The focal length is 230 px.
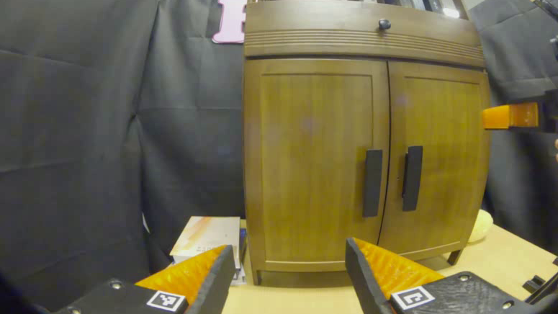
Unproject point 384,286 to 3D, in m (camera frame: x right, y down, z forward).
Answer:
(0.047, 0.071, 0.084)

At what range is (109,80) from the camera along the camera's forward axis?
65.7cm

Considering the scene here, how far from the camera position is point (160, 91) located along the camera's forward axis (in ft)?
2.369

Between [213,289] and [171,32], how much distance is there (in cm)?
94.1

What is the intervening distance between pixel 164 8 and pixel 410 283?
1.081 metres

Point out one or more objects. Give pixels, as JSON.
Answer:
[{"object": "shoe cabinet", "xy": [363, 158]}]

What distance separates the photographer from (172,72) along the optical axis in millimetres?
709

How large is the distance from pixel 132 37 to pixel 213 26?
0.353 metres

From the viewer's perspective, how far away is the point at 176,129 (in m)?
0.746

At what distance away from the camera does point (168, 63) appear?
70.6 cm

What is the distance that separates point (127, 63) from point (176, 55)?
21.8cm

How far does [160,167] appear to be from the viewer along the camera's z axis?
767mm

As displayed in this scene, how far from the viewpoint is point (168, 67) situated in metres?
0.707

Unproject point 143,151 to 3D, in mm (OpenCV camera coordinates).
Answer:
(-509, -9, 760)

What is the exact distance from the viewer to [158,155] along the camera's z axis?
30.01 inches
